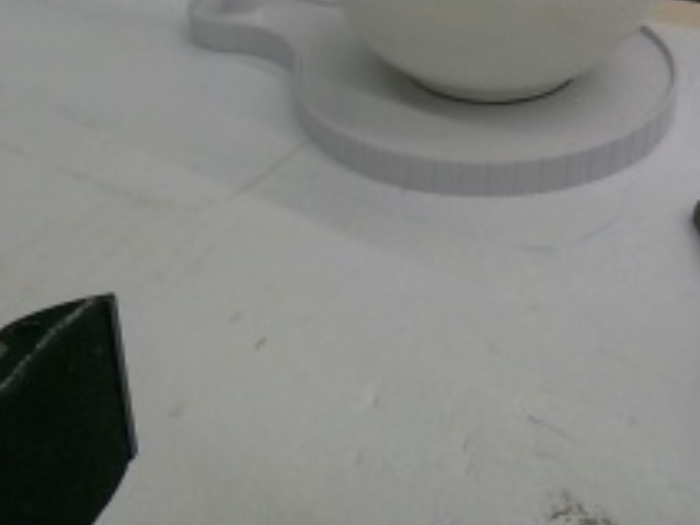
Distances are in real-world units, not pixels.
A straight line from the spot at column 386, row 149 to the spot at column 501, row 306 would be 8.3 centimetres long.
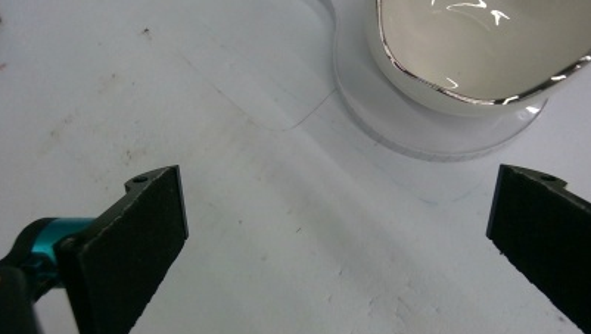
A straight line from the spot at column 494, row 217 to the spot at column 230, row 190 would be 19.0 centimetres long.
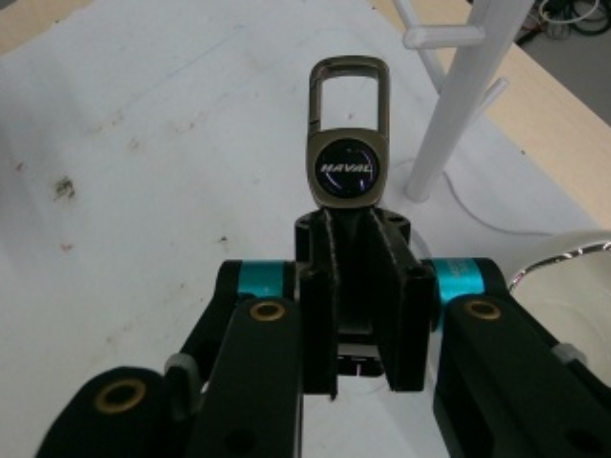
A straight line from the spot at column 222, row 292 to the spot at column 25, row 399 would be 32.5 centimetres long.
